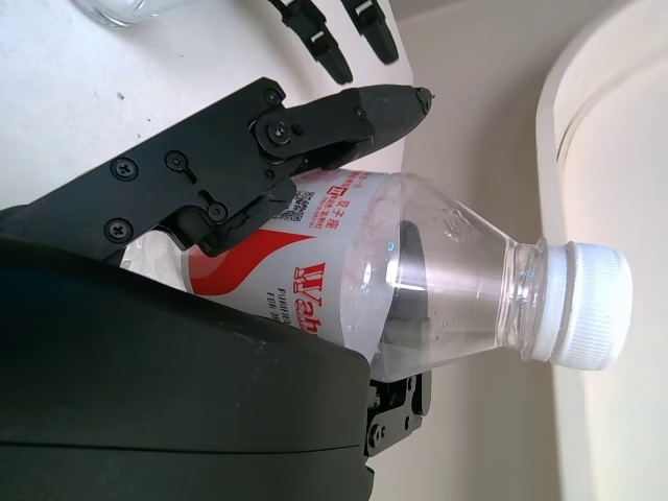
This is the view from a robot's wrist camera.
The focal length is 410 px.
What is the Euclidean distance between pixel 375,76 and pixel 85,235? I need it in millimetres. 744
What is the Euclidean distance between pixel 157,132 and pixel 174,44? I need it in millimetres. 75
What is the Euclidean distance between pixel 5,138 and pixel 2,151? I need it in millimetres. 8
How far from the camera would you say pixel 375,76 is? I need it in millimetres. 735
